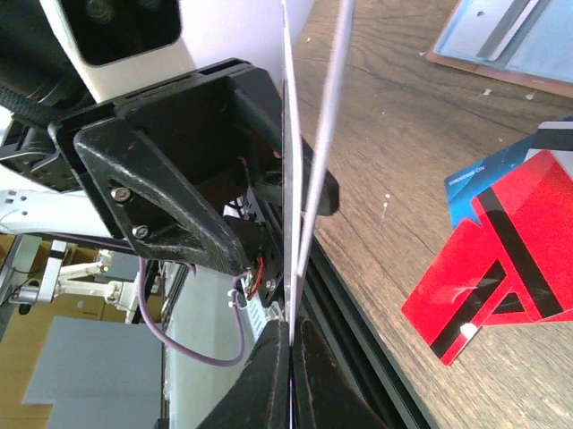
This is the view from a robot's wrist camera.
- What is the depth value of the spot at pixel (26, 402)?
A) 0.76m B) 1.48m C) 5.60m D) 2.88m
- D
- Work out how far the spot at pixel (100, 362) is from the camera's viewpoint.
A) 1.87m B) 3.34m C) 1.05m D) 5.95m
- B
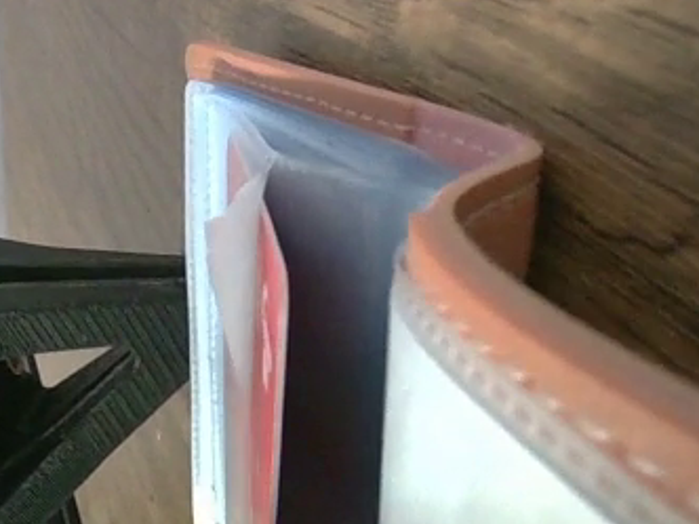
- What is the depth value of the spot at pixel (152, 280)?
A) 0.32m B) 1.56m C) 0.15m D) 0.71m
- C
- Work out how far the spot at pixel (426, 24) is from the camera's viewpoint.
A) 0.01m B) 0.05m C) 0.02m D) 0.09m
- D
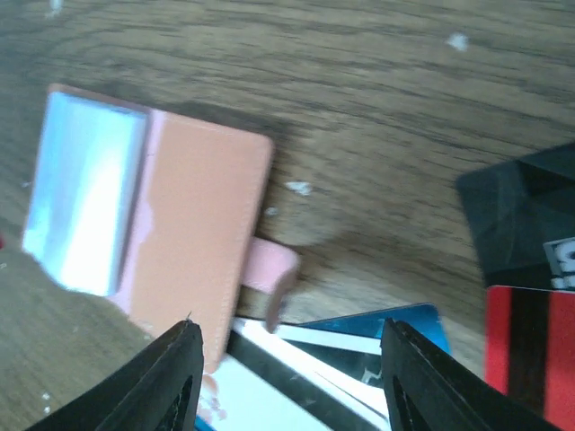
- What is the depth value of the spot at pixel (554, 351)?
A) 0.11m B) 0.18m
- A
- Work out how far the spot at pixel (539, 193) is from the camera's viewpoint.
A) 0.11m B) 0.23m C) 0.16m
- A
